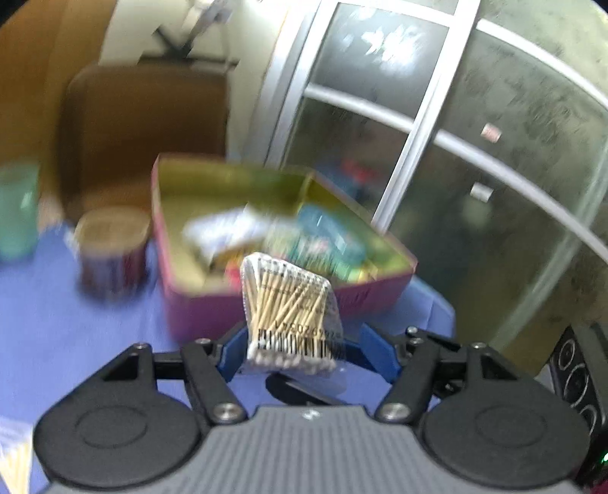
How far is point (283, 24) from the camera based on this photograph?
1.611ft

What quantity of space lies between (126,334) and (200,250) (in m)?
0.126

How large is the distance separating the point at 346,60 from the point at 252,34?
216mm

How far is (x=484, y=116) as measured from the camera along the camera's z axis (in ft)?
1.306

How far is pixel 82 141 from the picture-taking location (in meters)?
0.280

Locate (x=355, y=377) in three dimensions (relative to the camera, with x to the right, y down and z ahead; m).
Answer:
(0.043, 0.112, 0.255)

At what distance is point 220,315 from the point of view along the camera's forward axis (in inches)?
8.18

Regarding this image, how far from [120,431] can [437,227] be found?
1.847 ft

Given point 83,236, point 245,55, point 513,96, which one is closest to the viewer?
point 83,236

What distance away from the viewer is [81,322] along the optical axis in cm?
18.8

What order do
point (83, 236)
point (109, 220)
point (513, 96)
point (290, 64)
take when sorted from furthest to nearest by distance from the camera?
point (290, 64) > point (513, 96) > point (109, 220) > point (83, 236)

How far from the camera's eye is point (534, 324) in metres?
0.465

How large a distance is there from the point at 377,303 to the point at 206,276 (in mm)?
199

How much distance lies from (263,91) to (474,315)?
27.48 inches

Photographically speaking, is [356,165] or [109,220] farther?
[356,165]

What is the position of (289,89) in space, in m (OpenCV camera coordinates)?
(-0.051, -0.412, 0.590)

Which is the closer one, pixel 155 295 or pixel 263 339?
pixel 263 339

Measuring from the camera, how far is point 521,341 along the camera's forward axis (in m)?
0.489

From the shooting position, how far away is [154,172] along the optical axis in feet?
1.080

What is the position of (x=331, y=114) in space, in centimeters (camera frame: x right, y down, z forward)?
(4.7, -33.2, 57.9)

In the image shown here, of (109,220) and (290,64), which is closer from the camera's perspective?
(109,220)

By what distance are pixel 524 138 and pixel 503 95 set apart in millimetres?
88

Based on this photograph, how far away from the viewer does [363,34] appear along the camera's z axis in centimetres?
47.1
